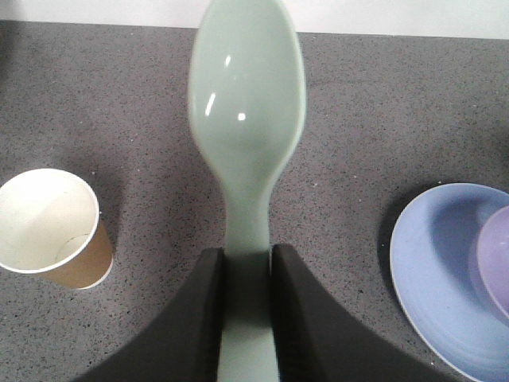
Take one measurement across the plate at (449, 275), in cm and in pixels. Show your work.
Real size ≈ 20.2 cm
Opposite edges: (449, 184), (449, 364)
Size in pixels = 364 − 184 = 180 px
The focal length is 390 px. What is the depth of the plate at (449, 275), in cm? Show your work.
Depth = focal length × real size / size in pixels = 390 × 20.2 / 180 = 43.8 cm
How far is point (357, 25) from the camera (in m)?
0.62
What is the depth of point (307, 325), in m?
0.08
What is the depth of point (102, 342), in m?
0.40
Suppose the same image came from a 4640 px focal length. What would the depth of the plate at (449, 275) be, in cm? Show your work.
Depth = focal length × real size / size in pixels = 4640 × 20.2 / 180 = 520.7 cm
